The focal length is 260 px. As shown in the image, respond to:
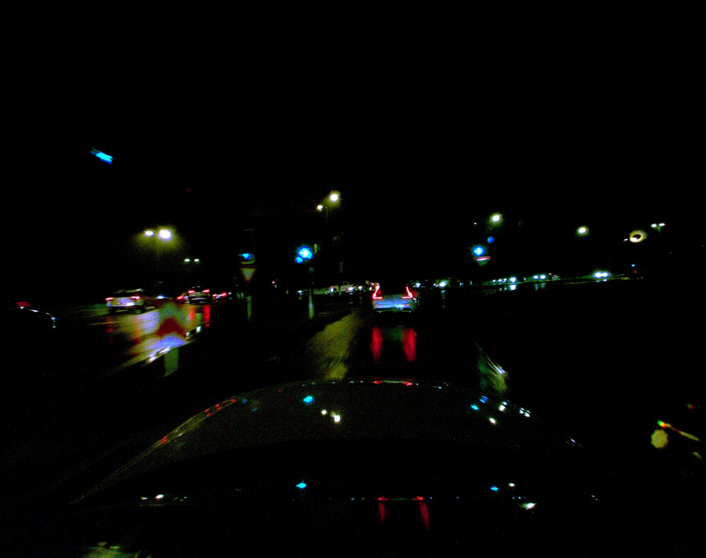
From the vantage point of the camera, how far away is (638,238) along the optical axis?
20446 millimetres

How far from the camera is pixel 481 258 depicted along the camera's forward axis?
476 inches

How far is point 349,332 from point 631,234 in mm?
25978

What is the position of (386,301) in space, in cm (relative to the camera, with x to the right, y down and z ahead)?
(109, 90, 1017)

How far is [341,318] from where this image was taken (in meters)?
10.9

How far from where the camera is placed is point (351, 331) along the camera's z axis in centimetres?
806

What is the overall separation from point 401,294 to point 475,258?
460 centimetres

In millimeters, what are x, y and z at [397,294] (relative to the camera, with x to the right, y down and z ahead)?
(1510, 647, 10052)

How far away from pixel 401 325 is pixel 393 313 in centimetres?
139

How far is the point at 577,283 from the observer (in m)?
22.1

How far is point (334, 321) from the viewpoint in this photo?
984cm

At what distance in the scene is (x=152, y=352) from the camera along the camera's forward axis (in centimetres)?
624

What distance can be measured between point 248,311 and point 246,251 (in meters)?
18.4

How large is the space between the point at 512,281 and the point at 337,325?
45.3m

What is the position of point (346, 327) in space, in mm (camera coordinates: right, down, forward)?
(-385, 1618, 8723)

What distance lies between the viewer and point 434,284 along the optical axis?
1446 inches

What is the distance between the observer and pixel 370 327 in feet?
28.4
